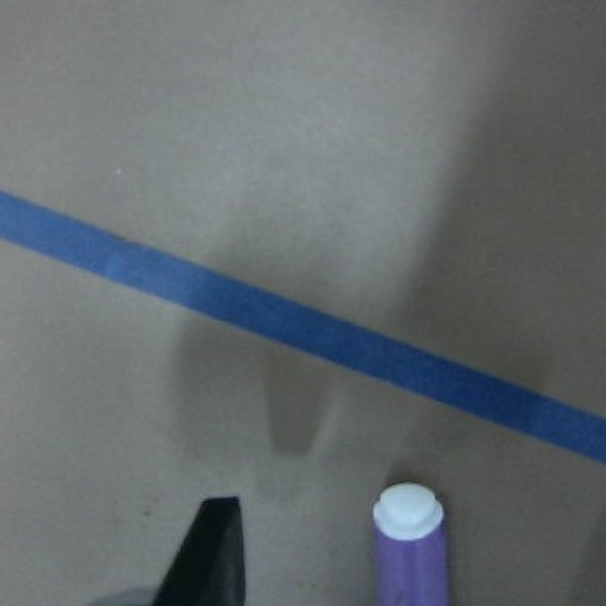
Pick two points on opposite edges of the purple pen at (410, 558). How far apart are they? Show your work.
Actual size ≈ 1.5 cm
Edges: (376, 561), (447, 556)
Size in the image = √((447 - 376)² + (561 - 556)²) = 71 px
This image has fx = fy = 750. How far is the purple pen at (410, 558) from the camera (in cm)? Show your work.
Depth = focal length · actual size / size in the image = 750 · 1.5 / 71 = 15.8 cm
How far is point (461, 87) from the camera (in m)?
0.147
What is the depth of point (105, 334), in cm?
16.2
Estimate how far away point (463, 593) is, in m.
0.175
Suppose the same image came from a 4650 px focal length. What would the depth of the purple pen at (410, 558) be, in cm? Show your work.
Depth = focal length · actual size / size in the image = 4650 · 1.5 / 71 = 98.2 cm
